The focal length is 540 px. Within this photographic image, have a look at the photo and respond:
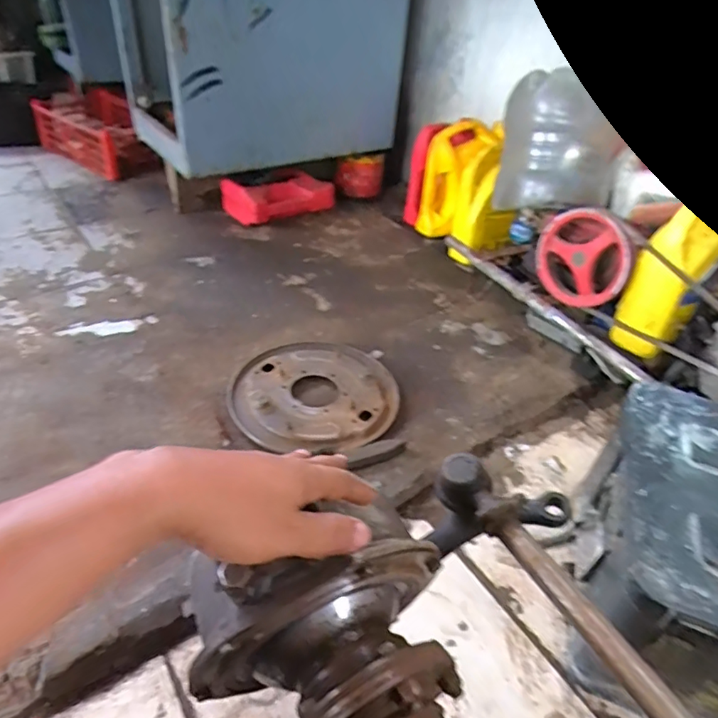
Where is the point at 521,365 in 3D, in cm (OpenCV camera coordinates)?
(32.5, 1.2, 107.8)

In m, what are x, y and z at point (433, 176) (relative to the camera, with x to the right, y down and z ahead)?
(0.176, -0.428, 1.263)

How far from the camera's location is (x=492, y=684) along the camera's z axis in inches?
25.66

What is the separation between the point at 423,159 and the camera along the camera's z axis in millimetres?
1275

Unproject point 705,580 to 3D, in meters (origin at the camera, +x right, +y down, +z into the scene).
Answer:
(0.351, 0.224, 0.545)

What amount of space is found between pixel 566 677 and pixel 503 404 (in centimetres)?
44.0

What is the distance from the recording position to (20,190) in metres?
1.229

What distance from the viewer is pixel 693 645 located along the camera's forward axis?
52.7cm

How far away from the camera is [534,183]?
1027 millimetres

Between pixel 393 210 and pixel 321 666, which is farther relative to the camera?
pixel 393 210

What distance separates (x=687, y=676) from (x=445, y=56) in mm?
1252

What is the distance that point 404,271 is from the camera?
129.8 centimetres

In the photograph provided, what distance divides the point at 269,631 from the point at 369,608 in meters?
0.073

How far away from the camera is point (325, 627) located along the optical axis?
35.9 centimetres

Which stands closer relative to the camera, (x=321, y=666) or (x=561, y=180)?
(x=321, y=666)

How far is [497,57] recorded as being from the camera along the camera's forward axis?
118.6cm

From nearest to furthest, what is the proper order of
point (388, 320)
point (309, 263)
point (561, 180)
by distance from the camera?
point (561, 180) → point (388, 320) → point (309, 263)

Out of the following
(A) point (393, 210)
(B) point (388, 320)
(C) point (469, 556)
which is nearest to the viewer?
(C) point (469, 556)

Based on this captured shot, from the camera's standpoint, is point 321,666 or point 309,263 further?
point 309,263

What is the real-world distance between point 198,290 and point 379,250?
18.22 inches

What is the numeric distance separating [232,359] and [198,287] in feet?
0.764

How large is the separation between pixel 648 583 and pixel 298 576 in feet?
1.293

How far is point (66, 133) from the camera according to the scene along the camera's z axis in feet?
4.446
